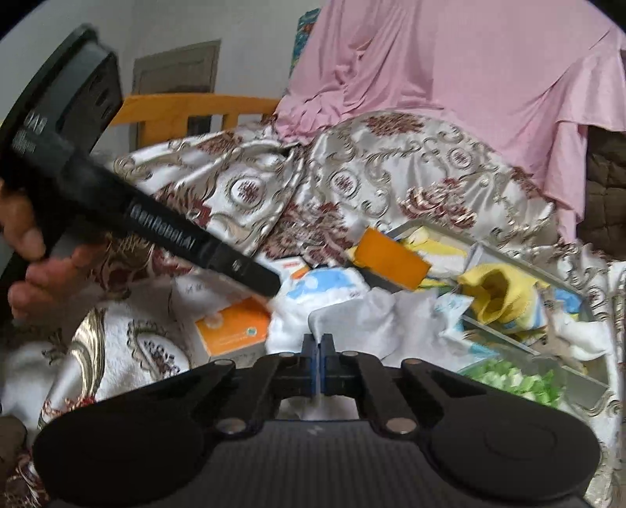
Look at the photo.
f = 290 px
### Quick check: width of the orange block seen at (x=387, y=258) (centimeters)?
Maybe 4.2 cm.

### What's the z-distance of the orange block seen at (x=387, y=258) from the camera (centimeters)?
I'd estimate 32.3 cm.

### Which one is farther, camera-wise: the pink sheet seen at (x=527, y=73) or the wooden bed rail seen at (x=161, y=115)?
The pink sheet is further.

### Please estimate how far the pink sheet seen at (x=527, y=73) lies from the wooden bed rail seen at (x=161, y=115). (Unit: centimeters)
The distance is about 115.6 cm.

